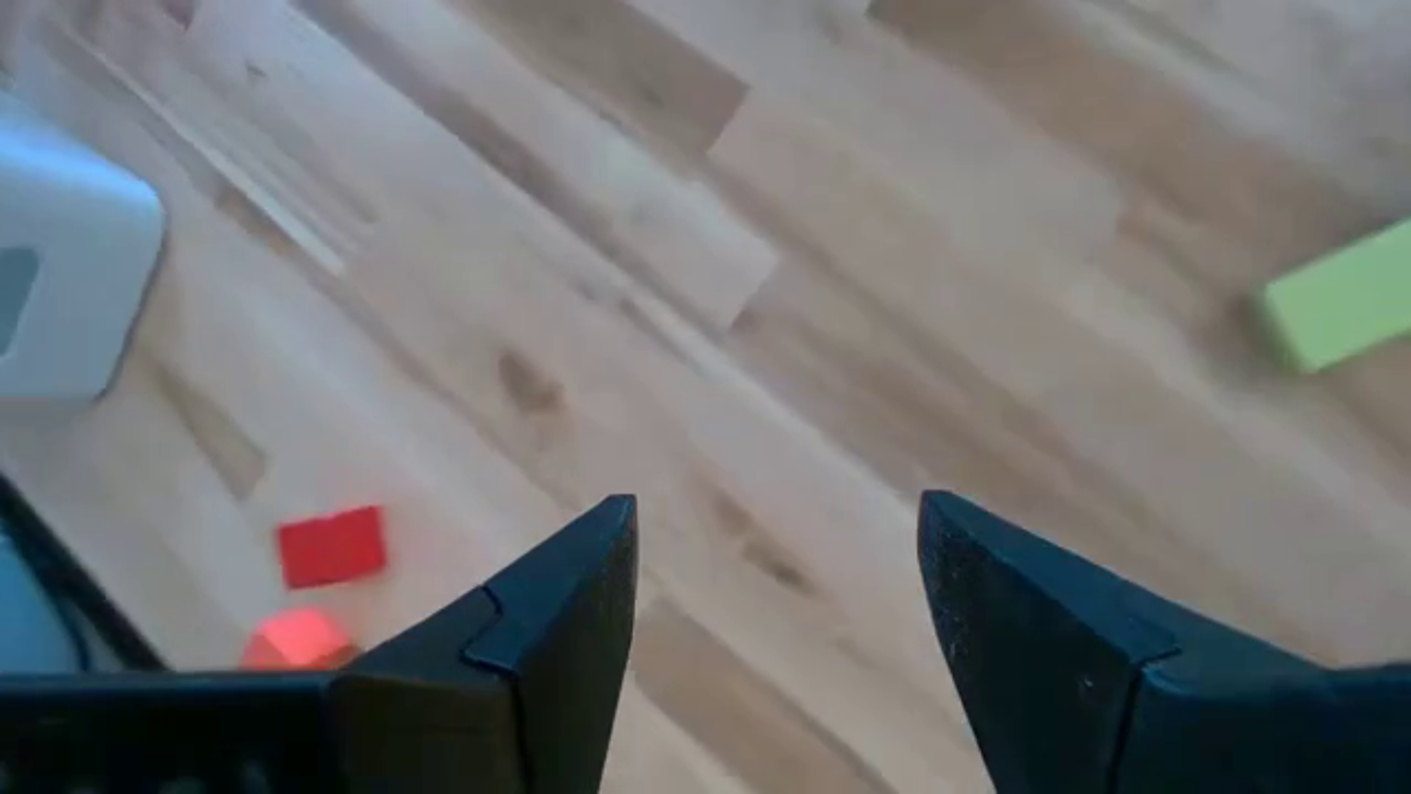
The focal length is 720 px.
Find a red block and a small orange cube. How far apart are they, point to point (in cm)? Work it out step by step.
Red block: at (331, 548), depth ~ 32.5 cm
Small orange cube: at (300, 640), depth ~ 32.3 cm
Difference across the image ~ 4.4 cm
Depth difference = 32.5 - 32.3 = 0.2 cm
Straight-line distance = sqrt(difference across the image**2 + depth difference**2) = sqrt(4.4**2 + 0.2**2) = 4.4 cm
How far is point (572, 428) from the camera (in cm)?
30.1
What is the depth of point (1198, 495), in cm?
23.9
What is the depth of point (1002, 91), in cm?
25.1
